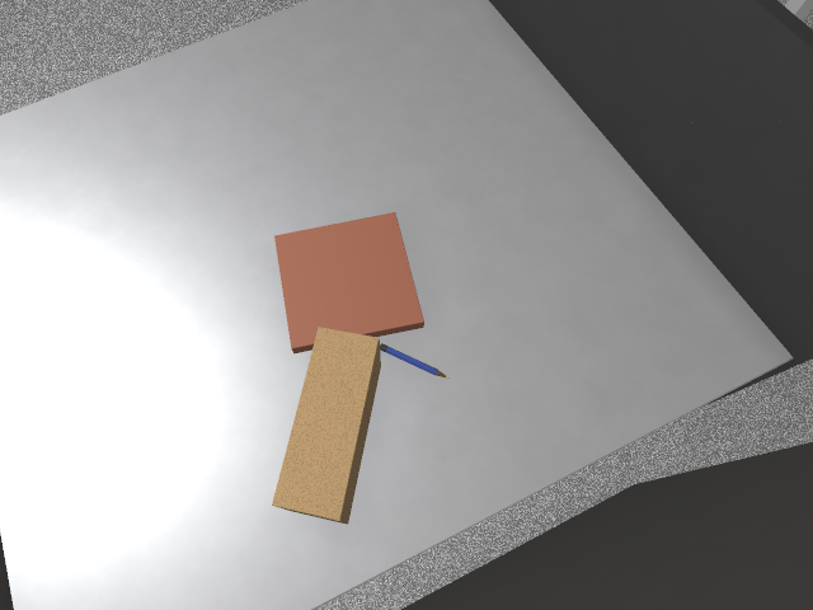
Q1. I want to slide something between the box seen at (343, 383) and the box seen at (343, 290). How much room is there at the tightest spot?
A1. 15 mm

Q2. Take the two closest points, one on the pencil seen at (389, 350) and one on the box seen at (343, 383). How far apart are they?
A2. 21 mm

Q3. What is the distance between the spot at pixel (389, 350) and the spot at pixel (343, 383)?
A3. 151 mm

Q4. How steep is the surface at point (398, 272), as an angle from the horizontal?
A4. 0 degrees

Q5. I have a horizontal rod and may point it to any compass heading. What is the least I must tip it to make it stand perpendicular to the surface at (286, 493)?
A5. 90 degrees

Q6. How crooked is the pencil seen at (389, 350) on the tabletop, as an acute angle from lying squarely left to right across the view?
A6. 25 degrees

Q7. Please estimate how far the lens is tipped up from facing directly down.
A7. 24 degrees

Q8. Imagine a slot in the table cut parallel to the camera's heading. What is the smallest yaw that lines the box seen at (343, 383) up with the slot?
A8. 7 degrees

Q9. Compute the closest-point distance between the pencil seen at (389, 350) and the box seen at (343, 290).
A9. 13 mm

